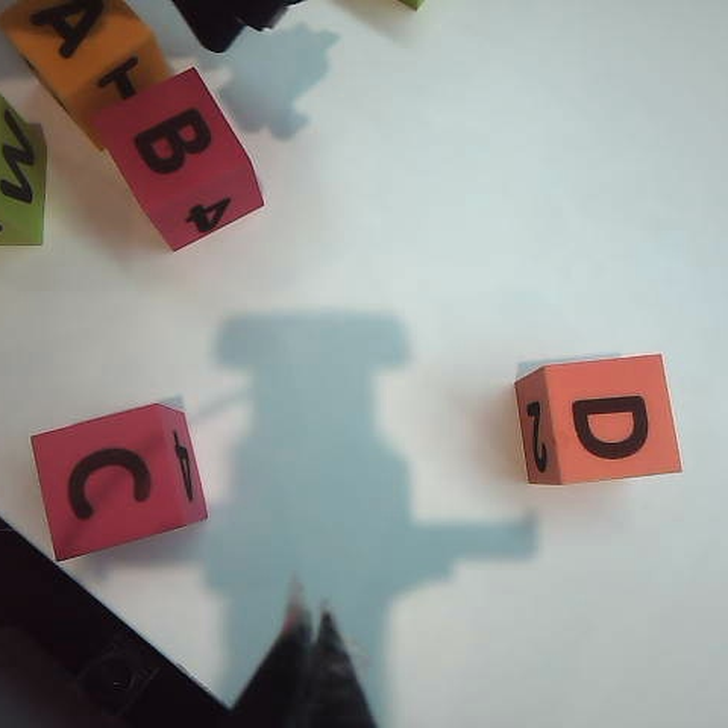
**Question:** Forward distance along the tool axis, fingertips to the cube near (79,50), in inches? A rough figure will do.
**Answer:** 10

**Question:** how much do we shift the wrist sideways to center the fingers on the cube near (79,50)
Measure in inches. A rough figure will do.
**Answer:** 5 to the left

